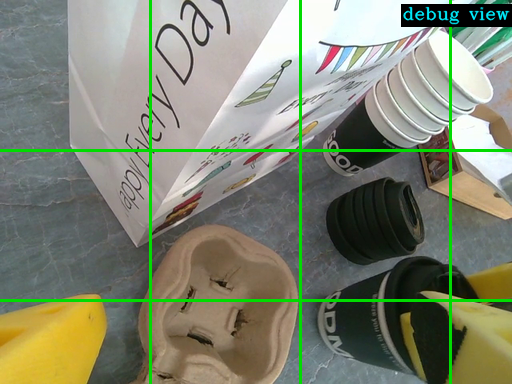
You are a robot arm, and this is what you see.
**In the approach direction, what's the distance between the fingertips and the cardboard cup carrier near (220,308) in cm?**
approximately 12 centimetres

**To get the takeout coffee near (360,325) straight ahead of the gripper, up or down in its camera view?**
down

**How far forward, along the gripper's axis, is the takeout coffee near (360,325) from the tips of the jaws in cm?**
approximately 11 centimetres

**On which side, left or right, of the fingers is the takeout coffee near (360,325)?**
right

